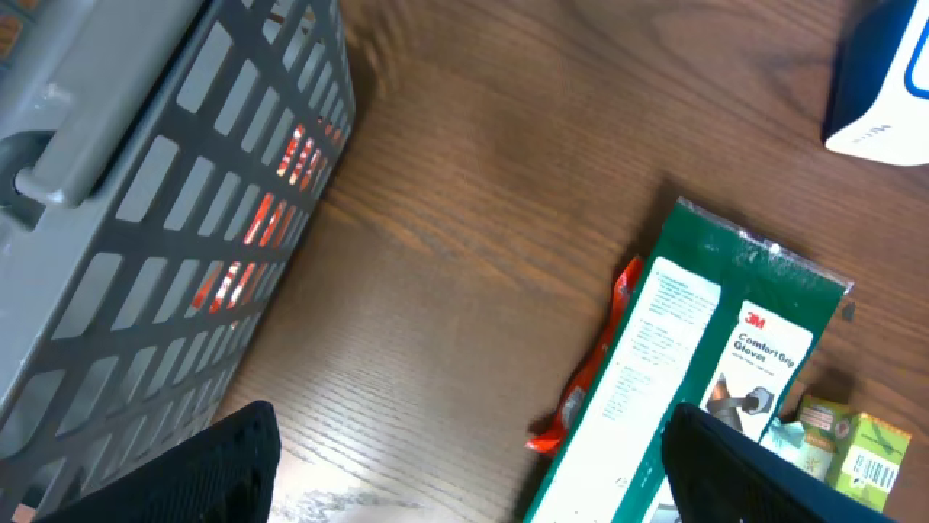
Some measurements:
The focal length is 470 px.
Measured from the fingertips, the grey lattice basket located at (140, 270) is 0.121 metres away.
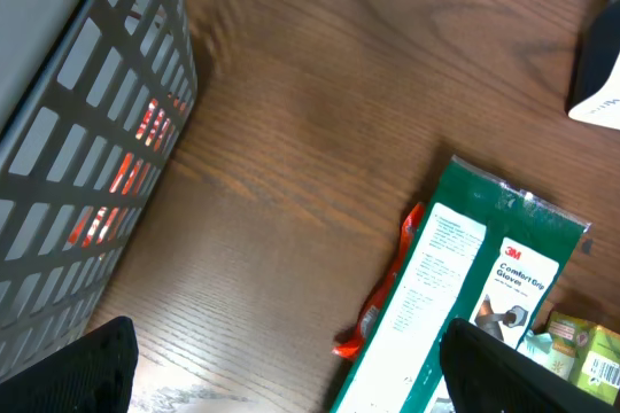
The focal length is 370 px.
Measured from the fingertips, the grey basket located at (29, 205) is 0.117 metres away.
